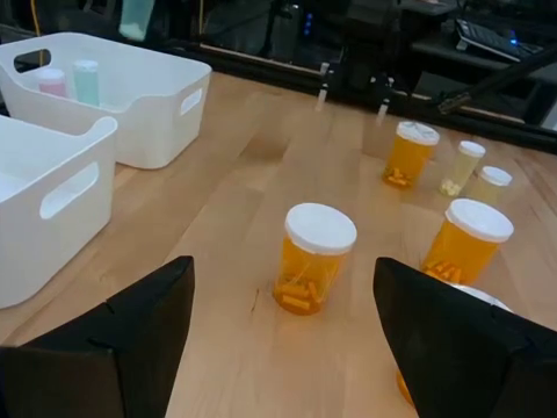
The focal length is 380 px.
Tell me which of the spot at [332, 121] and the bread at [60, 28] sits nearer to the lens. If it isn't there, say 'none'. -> none
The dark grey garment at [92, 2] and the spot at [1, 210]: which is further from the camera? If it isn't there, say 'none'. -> none
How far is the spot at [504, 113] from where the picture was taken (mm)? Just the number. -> 822
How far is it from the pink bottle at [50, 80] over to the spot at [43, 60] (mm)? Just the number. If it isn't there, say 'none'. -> 75
